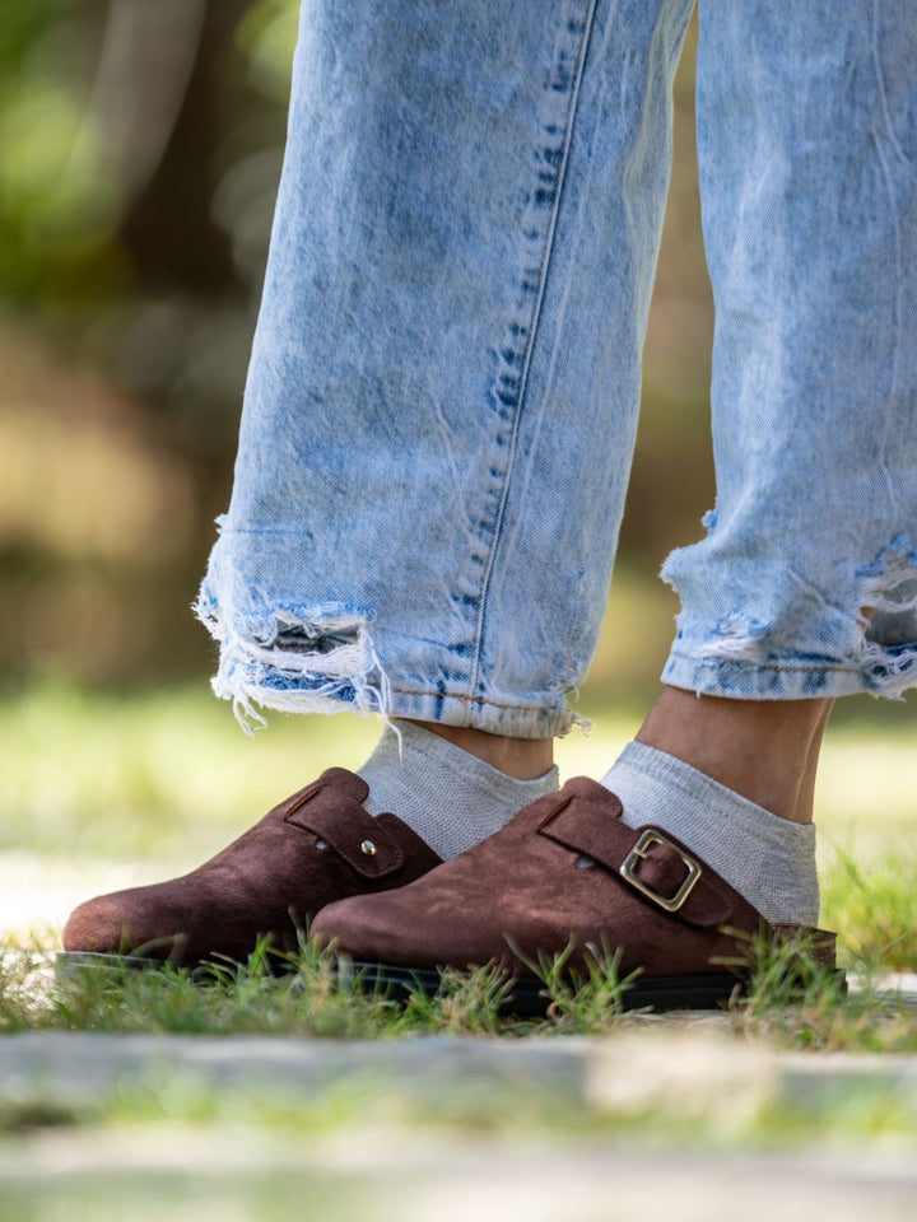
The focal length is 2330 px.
What depth would a depth sensor at the camera report for the distressed denim hem at pixel x=347, y=674? Seen from the camera, the distressed denim hem at pixel x=347, y=674 lies at a depth of 120.5 cm.
depth of the gray ankle sock at pixel x=722, y=831 From the viewpoint of this photo, the gray ankle sock at pixel x=722, y=831 is 114.9 cm away.
Let me know the depth of the brown suede clog at pixel x=564, y=910. Seen from the camera, the brown suede clog at pixel x=564, y=910 lies at a depth of 111.4 cm.
